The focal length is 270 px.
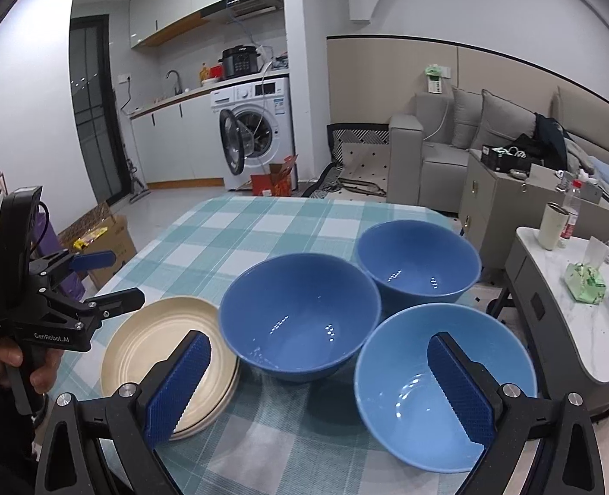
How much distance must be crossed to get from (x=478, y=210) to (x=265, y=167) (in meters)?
1.44

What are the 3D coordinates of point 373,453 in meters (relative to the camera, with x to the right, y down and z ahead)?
(0.065, 0.199, 0.192)

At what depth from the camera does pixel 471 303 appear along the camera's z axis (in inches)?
13.33

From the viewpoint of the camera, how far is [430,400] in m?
0.22

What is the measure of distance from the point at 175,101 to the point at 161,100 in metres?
0.83

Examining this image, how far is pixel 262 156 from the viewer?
1.81m

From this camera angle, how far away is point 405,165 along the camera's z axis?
1.35 meters

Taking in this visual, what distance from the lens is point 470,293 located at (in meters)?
0.35

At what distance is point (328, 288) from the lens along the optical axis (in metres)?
0.33

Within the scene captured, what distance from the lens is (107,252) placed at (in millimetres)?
240

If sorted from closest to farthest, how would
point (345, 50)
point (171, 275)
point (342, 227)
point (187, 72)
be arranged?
1. point (171, 275)
2. point (342, 227)
3. point (345, 50)
4. point (187, 72)

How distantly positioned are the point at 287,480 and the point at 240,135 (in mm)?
1581

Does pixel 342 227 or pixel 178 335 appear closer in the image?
pixel 178 335

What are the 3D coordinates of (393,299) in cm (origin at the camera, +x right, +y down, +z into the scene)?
(10.0, 5.7, 28.0)

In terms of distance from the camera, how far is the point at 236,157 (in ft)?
5.87

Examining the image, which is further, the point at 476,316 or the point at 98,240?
the point at 98,240
